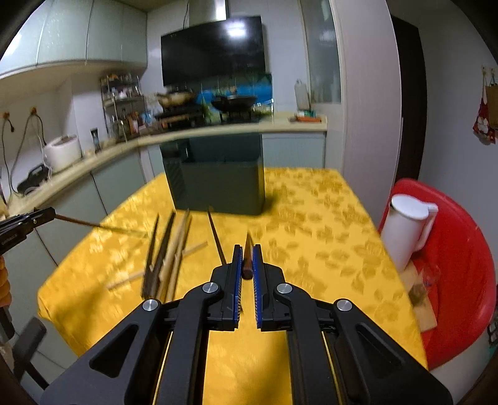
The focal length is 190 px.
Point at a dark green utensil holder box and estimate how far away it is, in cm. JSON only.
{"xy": [218, 172], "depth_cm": 35.9}
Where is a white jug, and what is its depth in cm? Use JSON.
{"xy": [408, 222], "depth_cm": 37.9}
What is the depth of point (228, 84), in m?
1.348
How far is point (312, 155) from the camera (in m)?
1.030
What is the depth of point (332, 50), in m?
0.611
